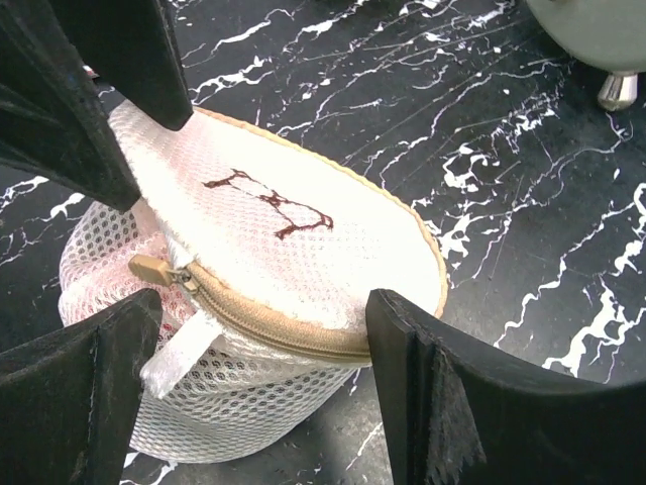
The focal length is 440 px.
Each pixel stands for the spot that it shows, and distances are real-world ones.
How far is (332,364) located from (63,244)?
23.3 cm

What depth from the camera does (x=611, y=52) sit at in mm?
324

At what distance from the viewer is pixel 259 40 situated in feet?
1.259

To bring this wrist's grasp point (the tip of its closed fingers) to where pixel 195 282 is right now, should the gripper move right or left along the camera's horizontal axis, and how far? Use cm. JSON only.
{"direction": "left", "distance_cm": 1.9}

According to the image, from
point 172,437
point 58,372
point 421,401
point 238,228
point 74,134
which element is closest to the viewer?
point 58,372

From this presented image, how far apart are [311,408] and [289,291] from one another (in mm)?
70

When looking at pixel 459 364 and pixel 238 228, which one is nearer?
pixel 459 364

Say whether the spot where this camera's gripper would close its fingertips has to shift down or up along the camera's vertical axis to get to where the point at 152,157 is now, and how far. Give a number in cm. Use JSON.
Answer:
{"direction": "up", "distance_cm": 5.0}

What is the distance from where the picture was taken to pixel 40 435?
0.226 feet

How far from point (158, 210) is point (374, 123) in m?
0.241

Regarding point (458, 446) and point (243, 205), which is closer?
point (458, 446)

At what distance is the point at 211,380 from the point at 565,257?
251 mm

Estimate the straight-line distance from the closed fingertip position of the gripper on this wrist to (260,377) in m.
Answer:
0.029

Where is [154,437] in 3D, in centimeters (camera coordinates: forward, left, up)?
(18.7, 7.5, -8.6)

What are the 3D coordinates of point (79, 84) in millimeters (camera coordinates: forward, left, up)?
(108, 63, 41)

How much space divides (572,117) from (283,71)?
233 millimetres

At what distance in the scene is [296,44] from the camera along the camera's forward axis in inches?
15.10

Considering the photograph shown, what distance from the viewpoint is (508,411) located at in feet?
0.207

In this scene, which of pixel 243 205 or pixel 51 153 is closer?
pixel 51 153

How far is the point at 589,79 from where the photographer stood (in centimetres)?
37.7

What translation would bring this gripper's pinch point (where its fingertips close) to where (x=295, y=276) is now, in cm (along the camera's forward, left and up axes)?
(0.3, -1.1, 0.7)

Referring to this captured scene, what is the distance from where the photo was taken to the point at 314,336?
13.9 centimetres

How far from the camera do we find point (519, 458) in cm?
6.3

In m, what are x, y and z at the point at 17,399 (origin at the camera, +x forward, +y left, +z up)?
(0.063, 0.047, -0.024)

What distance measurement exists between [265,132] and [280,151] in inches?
0.62

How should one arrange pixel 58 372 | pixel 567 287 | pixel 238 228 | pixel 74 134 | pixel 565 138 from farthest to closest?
pixel 565 138 → pixel 567 287 → pixel 238 228 → pixel 74 134 → pixel 58 372

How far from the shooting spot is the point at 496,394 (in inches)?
2.61
